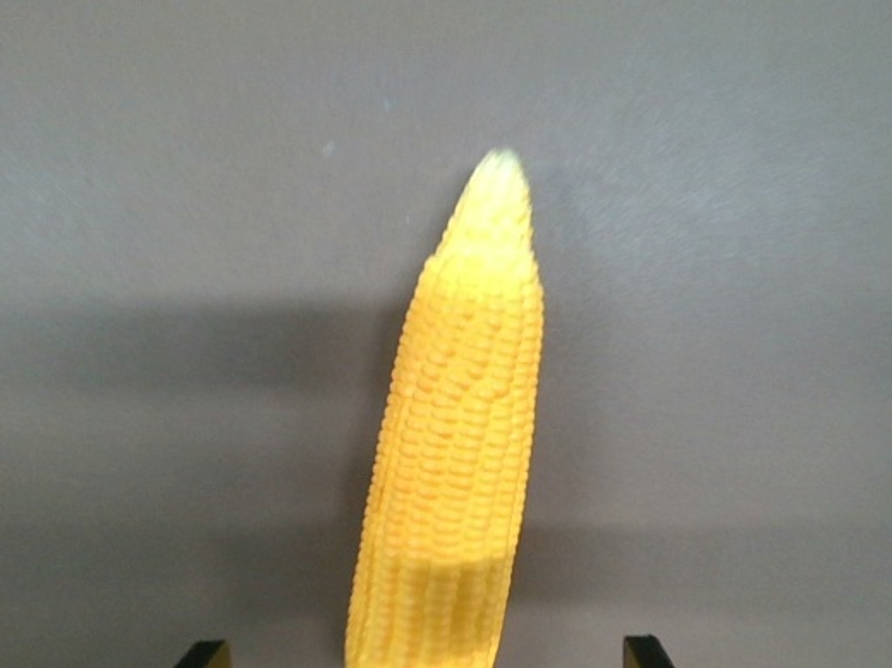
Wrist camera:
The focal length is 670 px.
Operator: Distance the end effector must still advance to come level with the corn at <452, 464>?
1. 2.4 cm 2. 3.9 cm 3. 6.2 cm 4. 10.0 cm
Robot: 1.
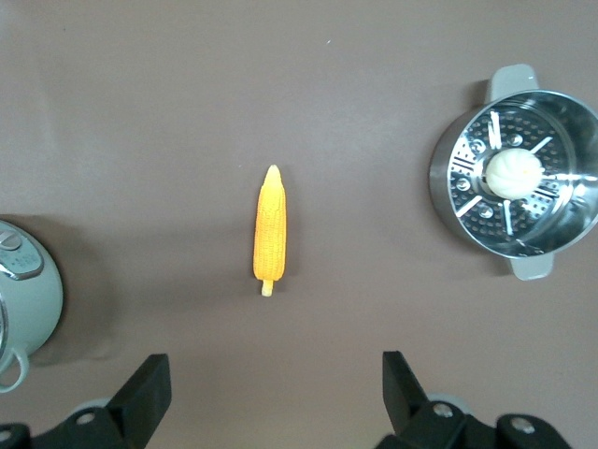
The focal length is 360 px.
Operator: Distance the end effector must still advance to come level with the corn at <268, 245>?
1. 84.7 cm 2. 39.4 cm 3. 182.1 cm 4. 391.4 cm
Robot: 2.
